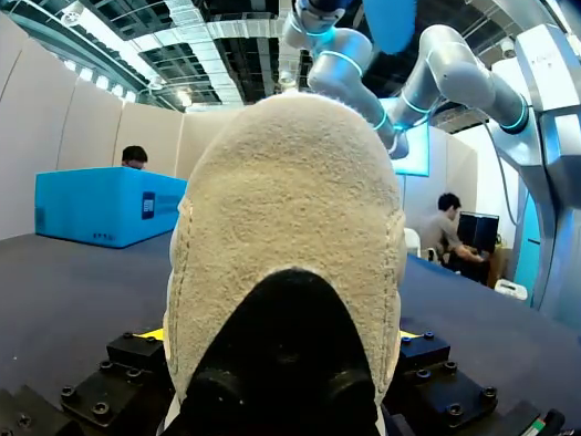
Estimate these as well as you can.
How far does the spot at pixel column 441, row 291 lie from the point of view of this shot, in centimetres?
It's about 27.4 cm away.
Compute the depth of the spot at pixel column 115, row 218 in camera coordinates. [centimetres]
Looks like 31.5 cm.
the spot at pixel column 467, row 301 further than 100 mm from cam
yep
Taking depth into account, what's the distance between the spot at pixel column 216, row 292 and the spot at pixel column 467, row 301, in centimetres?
roughly 32.6 cm
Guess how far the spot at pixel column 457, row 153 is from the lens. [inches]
86.0 in.
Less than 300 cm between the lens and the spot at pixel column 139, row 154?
yep
